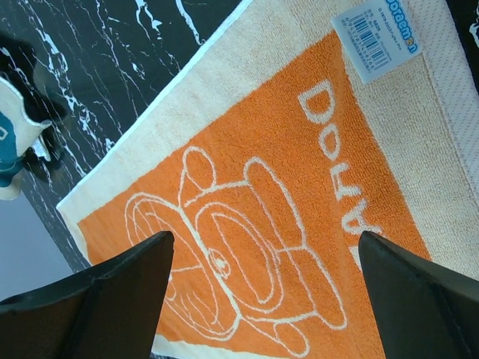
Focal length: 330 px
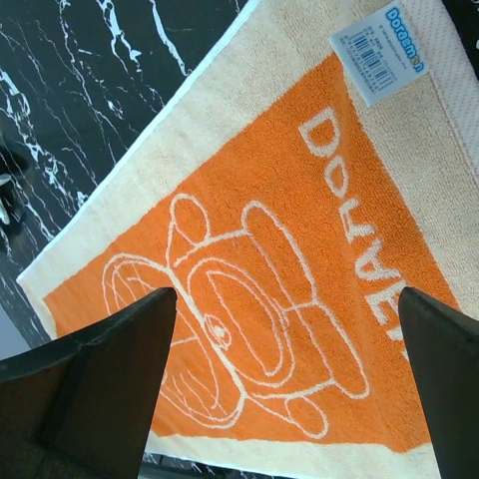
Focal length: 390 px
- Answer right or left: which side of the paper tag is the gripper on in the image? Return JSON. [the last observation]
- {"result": "left"}
